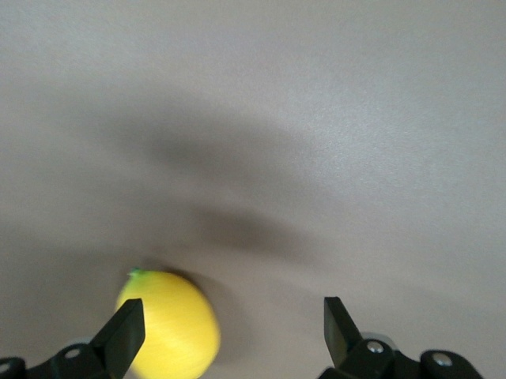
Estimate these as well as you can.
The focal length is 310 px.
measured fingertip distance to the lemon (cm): 6.3
